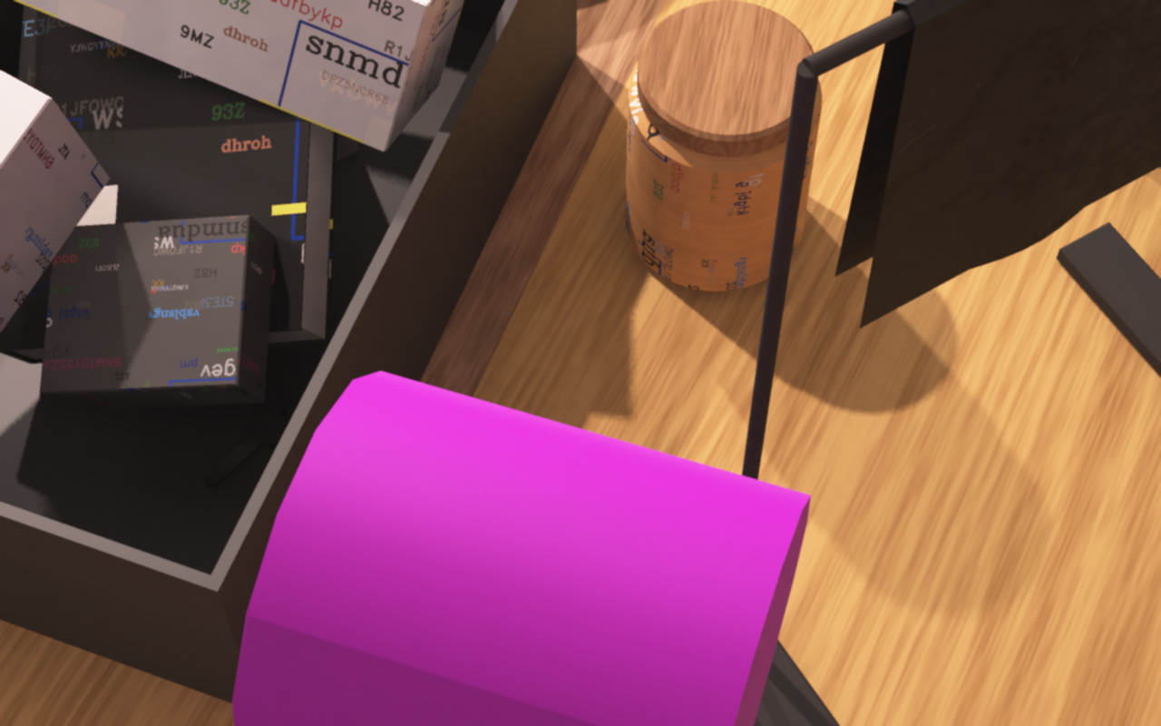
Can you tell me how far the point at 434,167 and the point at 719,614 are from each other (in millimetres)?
475

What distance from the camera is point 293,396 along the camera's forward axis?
0.96 meters

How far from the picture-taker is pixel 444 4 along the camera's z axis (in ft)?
2.93

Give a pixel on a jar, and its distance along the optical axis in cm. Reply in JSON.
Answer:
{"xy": [713, 142], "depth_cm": 89.3}

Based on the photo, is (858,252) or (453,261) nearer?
(858,252)

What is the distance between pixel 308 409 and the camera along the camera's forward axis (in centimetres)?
81.8

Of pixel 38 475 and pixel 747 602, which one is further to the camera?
pixel 38 475

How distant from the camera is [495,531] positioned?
44.6 centimetres

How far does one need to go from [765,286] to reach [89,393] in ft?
1.05

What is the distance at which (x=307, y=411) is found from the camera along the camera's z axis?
0.82 meters

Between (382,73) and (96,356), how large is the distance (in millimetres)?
167

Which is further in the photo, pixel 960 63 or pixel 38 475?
pixel 38 475

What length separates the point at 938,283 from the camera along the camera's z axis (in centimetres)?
71.3

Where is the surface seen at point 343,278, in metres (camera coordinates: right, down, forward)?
(-0.112, -0.040, 0.991)

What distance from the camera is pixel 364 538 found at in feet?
1.46

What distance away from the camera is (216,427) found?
949 mm

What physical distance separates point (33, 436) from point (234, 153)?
16.2 cm

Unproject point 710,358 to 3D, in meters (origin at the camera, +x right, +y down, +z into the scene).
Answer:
(0.060, -0.002, 0.971)
